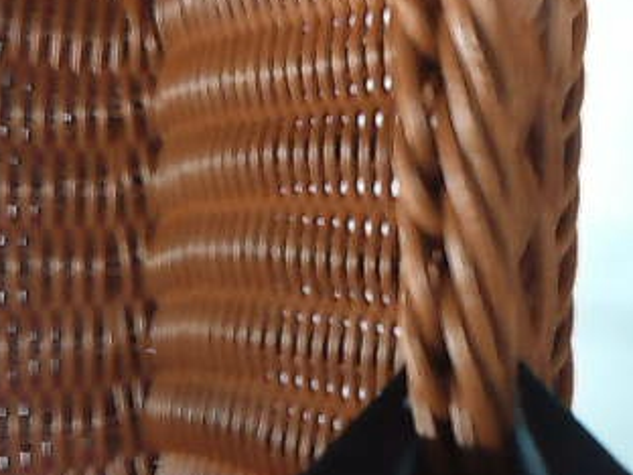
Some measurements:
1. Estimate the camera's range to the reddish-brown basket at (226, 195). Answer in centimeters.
approximately 24.3 cm
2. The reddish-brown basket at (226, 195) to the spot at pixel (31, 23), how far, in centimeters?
approximately 7.2 cm
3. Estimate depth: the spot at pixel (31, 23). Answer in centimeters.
approximately 25.9 cm
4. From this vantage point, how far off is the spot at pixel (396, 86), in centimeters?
approximately 11.0 cm
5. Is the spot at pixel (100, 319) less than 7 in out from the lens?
nope
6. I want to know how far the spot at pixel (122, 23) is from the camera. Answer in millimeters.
approximately 268 mm
